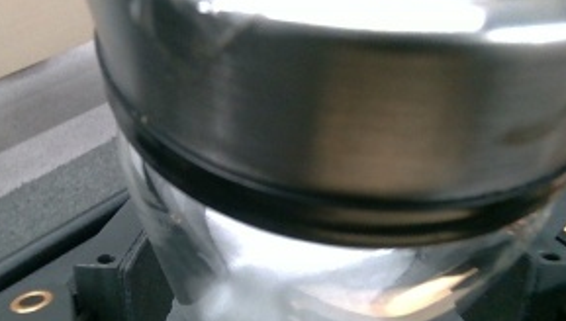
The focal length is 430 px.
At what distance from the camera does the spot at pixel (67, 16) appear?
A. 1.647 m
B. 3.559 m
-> A.
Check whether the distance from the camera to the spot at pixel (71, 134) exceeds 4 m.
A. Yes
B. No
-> B.
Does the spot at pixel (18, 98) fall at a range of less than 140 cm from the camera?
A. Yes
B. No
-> B.
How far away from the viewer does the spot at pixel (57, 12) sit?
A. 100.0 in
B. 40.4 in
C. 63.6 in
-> C.
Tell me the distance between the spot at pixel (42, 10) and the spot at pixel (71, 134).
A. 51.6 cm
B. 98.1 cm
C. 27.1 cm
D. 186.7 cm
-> A.
